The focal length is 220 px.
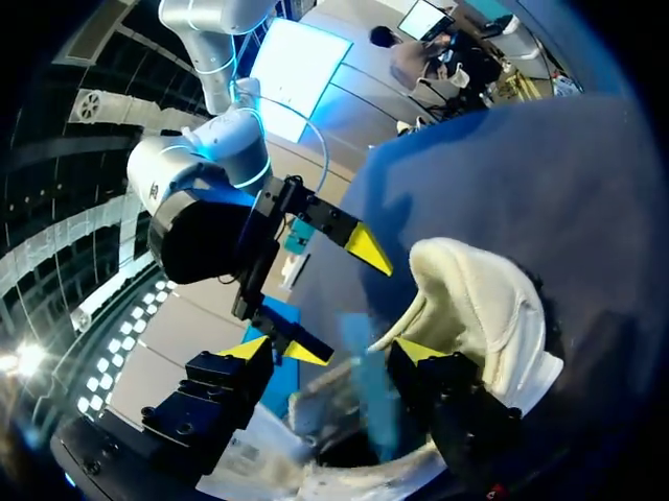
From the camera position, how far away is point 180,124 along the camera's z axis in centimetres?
462.9

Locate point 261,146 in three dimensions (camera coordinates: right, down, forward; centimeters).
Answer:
(-10.8, -16.5, 29.4)

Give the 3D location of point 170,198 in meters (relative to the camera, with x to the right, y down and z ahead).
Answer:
(-0.109, -0.038, 0.116)

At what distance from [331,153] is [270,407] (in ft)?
6.75

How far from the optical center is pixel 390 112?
1624 millimetres

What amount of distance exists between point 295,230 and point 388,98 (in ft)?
4.63

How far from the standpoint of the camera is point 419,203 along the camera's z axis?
329 millimetres

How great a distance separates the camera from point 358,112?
5.450ft

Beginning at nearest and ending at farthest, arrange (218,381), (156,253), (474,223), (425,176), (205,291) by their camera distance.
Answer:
(218,381) → (156,253) → (474,223) → (425,176) → (205,291)

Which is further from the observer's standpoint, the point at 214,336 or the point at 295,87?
the point at 214,336

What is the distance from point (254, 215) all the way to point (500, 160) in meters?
0.27

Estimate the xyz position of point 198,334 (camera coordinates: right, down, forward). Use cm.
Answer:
(-140.2, 82.4, 188.4)

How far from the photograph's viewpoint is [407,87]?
130.7 centimetres

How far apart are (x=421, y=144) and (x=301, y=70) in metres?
1.50

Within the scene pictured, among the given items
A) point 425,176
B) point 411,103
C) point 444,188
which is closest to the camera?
point 444,188

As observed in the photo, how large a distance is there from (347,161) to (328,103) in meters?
0.61

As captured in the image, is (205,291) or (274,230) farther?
(205,291)

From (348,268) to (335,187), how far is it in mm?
1806

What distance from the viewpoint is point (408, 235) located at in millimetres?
324

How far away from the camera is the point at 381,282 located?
0.34 metres

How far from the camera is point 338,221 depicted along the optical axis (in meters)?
0.15

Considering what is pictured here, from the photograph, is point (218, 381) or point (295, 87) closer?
point (218, 381)

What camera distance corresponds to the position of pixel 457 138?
0.29m
